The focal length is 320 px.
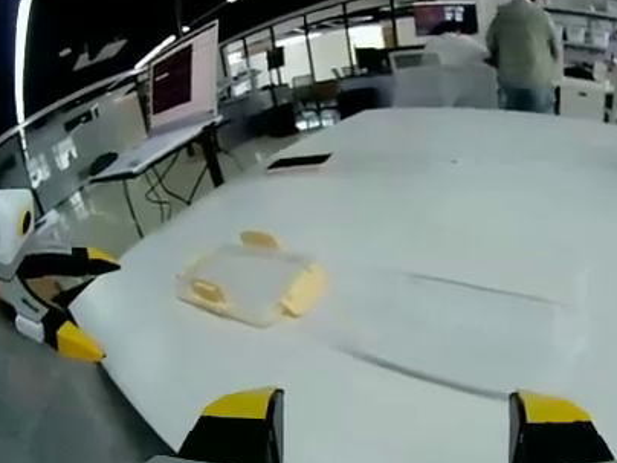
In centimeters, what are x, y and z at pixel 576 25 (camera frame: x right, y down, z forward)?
(337.3, -303.3, 260.8)

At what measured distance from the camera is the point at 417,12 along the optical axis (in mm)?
2854

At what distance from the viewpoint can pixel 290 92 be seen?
16.191 ft

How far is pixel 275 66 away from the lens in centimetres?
487.1

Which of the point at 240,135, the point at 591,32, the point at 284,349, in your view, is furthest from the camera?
the point at 240,135

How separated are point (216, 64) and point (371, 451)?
79.1 cm

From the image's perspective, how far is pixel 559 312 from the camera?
20.9 centimetres

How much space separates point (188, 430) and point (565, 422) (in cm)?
25.8

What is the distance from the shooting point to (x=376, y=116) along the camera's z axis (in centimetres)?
109.5

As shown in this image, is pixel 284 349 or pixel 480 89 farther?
pixel 480 89

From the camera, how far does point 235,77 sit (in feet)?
16.851

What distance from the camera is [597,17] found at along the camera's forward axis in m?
2.321

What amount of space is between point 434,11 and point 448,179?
345.6cm

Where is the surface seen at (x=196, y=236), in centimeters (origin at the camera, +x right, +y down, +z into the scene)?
(-19.4, 0.5, 53.4)

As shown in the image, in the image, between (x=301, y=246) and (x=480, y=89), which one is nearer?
(x=301, y=246)

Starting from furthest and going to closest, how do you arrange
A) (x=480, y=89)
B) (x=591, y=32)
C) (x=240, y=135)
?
1. (x=240, y=135)
2. (x=591, y=32)
3. (x=480, y=89)

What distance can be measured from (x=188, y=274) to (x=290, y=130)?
16.014ft

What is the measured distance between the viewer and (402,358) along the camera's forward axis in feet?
0.748

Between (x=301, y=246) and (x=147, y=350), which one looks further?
(x=301, y=246)

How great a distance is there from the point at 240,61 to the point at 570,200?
5811 millimetres

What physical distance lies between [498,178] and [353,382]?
41.7 cm

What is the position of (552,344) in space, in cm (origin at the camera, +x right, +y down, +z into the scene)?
(18.5, 8.8, 18.7)

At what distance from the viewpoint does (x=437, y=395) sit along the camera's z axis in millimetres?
191
